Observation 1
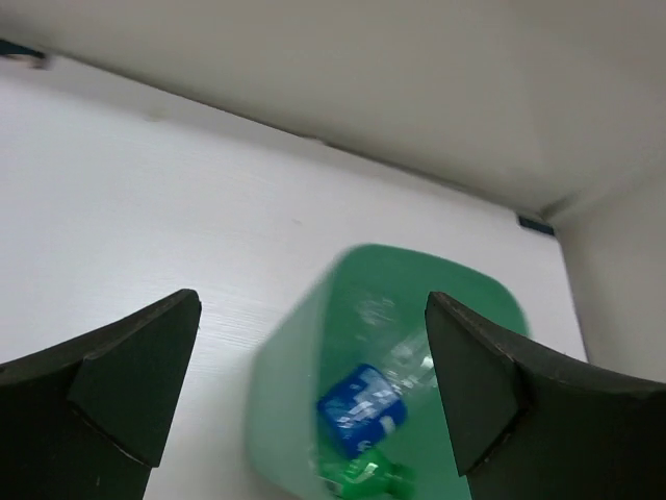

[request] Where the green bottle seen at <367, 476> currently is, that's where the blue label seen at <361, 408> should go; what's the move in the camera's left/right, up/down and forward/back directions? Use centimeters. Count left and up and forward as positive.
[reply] -0.7, -7.2, +2.0
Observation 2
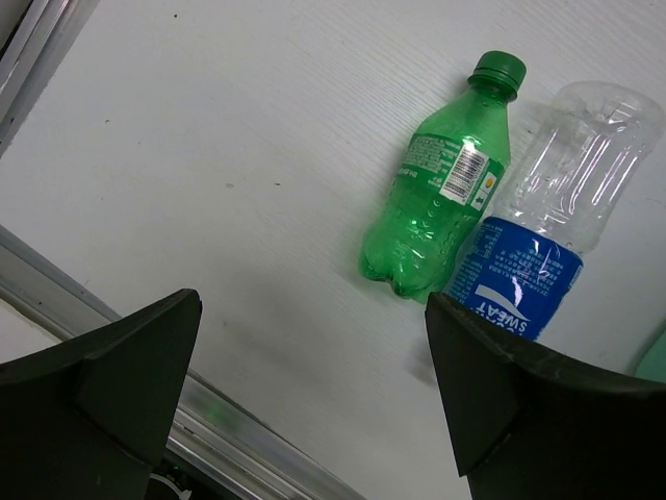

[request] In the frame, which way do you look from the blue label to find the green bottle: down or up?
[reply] up
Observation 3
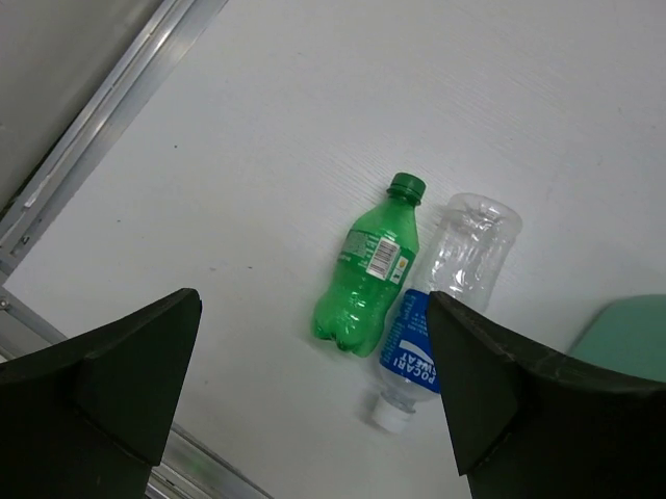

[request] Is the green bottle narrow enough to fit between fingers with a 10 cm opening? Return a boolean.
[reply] true
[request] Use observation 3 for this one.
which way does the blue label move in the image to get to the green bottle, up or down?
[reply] up
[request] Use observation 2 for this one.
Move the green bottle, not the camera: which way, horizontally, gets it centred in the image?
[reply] left
